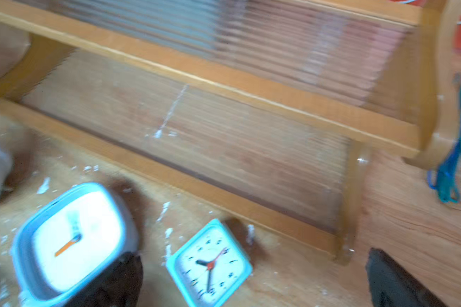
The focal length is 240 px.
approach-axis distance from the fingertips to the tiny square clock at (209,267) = 8.5 centimeters.
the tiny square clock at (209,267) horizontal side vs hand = Left.
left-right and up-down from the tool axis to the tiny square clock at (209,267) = Left: 4.3 centimeters, down: 12.4 centimeters.
